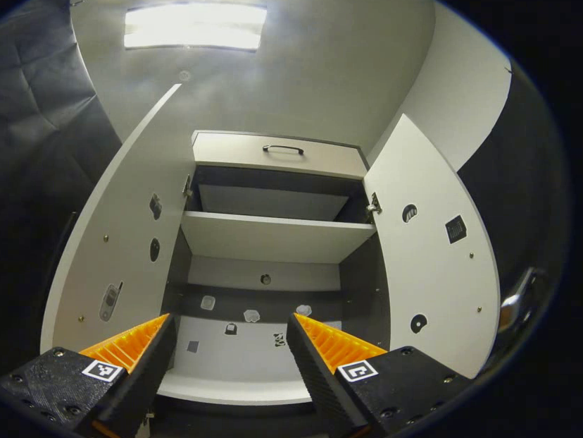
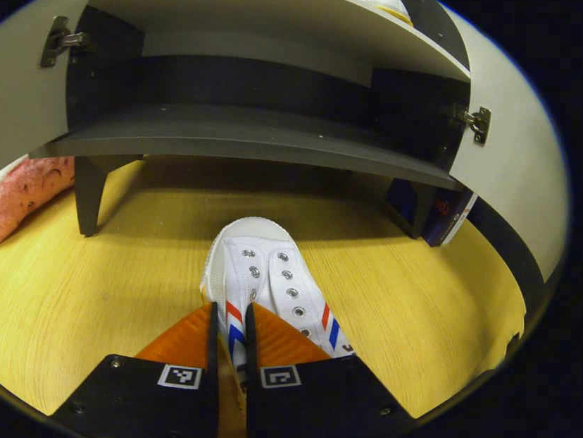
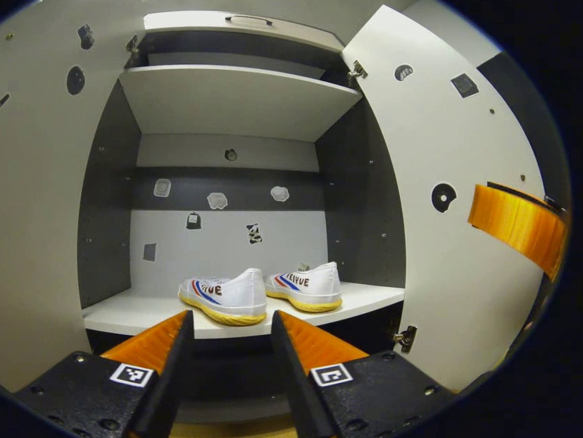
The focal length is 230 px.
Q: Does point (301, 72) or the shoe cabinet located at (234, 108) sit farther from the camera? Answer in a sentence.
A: That would be point (301, 72).
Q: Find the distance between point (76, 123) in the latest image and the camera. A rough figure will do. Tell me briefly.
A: 133 mm.
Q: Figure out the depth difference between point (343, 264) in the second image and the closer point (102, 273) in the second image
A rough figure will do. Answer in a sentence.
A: That's about 109 mm.
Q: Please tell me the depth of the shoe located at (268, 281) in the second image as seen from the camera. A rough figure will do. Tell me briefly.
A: Maybe 157 mm.
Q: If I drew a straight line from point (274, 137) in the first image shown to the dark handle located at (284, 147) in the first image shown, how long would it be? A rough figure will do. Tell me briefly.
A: ~79 mm
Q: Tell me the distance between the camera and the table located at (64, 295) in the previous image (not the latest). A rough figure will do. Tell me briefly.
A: Close to 118 mm.
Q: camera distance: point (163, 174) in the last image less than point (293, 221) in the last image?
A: yes
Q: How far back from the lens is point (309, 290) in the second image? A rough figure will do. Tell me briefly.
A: About 161 mm from the camera.
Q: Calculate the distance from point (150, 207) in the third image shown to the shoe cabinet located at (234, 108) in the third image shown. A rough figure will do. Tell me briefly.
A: About 317 mm apart.
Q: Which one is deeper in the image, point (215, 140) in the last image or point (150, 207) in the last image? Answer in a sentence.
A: That's point (215, 140) in the last image.
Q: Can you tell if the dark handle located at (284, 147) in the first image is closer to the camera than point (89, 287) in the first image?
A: no
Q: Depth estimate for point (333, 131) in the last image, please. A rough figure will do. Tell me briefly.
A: Estimated at 523 mm.
